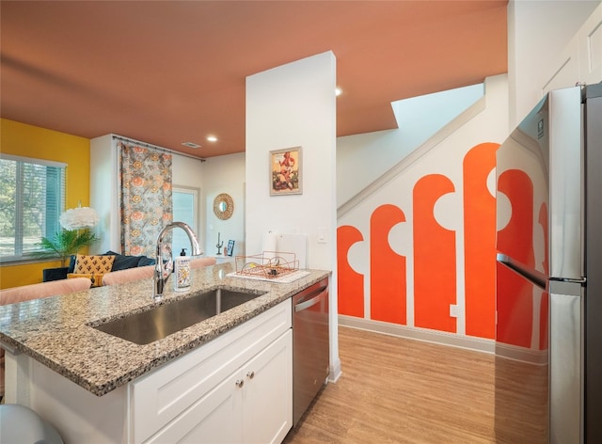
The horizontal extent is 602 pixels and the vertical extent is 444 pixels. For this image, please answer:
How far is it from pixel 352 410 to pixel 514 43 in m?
2.59

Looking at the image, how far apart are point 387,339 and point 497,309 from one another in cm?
171

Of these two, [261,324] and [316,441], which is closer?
[261,324]

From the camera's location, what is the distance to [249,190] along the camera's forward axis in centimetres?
249

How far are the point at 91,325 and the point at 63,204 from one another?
165 inches

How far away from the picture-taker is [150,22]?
1.81m

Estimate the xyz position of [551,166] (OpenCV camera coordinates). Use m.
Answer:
(0.77, -0.17, 0.82)

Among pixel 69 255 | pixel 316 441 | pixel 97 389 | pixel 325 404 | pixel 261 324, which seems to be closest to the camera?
pixel 97 389

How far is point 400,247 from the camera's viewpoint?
3.05m

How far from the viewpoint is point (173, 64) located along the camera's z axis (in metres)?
2.32

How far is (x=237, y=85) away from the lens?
2.67 metres

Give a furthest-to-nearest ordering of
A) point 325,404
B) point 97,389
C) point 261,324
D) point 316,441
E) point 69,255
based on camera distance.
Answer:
point 69,255, point 325,404, point 316,441, point 261,324, point 97,389

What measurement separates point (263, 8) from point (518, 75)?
5.35 feet

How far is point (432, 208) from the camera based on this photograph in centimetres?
290

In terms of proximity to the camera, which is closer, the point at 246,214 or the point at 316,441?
the point at 316,441

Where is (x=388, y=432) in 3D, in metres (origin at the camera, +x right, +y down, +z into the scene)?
(0.54, 1.31, 1.66)

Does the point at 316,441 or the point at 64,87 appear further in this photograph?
the point at 64,87

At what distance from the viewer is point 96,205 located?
14.2 feet

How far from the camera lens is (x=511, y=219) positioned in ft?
3.98

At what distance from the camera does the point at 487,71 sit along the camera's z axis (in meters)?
2.44

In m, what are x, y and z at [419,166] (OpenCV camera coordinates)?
(1.32, -0.62, 2.96)

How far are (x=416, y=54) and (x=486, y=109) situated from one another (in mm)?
992

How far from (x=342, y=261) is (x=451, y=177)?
153cm
